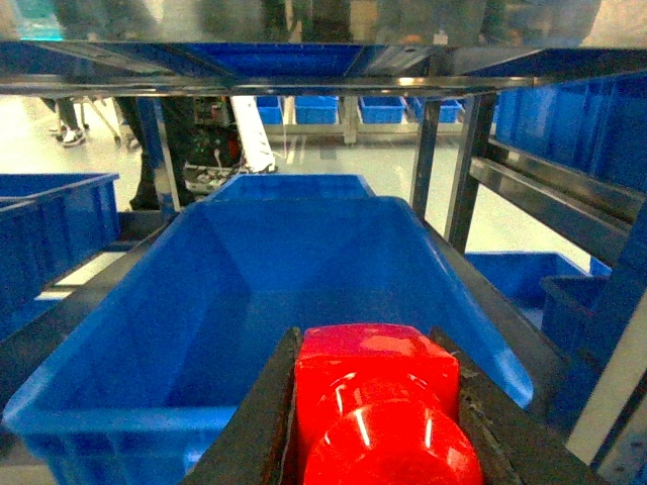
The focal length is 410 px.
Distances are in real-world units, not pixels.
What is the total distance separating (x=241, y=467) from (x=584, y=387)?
1.399ft

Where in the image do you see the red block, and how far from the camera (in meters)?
[380,404], 0.067 meters

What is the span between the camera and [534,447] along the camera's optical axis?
0.207 ft

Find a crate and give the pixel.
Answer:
(303,283)

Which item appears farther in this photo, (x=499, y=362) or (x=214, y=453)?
(x=499, y=362)

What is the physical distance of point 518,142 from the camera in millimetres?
934

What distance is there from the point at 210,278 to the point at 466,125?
71.8 cm

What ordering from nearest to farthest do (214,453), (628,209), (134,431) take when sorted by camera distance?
(214,453) → (134,431) → (628,209)

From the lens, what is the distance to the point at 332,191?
3.653 feet

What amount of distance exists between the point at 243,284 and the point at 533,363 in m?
0.450

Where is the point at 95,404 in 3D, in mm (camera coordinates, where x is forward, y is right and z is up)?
(311, -179, -117)

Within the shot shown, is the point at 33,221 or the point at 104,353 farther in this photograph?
the point at 33,221

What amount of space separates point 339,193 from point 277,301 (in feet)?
1.660

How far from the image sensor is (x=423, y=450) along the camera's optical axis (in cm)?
6.1

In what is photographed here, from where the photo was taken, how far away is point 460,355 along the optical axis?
8.8 cm

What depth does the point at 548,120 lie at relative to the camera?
81.5 centimetres

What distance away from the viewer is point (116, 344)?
348mm

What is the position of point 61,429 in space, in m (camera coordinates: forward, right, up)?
(0.231, -0.152, -0.101)

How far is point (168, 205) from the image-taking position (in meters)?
1.067
